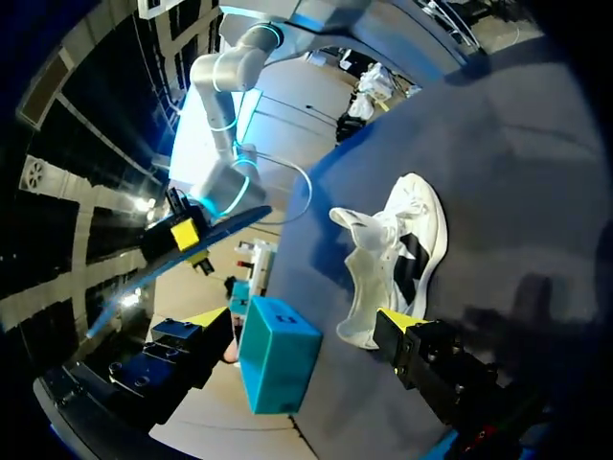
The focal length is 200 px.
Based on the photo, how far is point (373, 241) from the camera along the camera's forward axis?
9.36 inches

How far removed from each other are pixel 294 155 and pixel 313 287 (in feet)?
6.666

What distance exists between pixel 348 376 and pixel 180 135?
200.4 centimetres

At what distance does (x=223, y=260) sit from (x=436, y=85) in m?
2.515

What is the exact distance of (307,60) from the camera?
6.793 feet

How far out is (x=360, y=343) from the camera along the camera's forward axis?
9.32 inches

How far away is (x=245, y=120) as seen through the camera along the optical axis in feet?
4.880

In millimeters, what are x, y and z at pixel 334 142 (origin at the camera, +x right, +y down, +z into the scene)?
(395, -1205, 2426)

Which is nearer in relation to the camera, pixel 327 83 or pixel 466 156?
pixel 466 156

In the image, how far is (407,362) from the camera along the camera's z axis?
0.209 ft

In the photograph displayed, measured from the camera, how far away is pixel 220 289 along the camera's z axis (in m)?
2.406

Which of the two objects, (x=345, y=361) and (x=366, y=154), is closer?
(x=345, y=361)

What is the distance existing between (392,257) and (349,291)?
228mm

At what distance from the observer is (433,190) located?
27.3 cm

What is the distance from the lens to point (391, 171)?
0.420 meters

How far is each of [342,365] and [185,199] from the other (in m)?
0.443

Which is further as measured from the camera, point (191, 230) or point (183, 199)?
point (183, 199)

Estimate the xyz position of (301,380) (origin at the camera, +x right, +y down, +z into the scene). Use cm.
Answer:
(-0.9, 40.3, 45.5)

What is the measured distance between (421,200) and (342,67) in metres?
2.614

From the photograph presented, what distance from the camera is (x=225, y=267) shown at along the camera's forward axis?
7.777ft

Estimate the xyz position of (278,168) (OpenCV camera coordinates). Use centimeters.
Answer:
(-30.7, -78.5, 228.3)

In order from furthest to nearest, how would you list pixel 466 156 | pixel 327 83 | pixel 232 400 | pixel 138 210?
pixel 138 210
pixel 327 83
pixel 232 400
pixel 466 156

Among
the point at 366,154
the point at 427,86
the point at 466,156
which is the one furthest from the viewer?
the point at 366,154
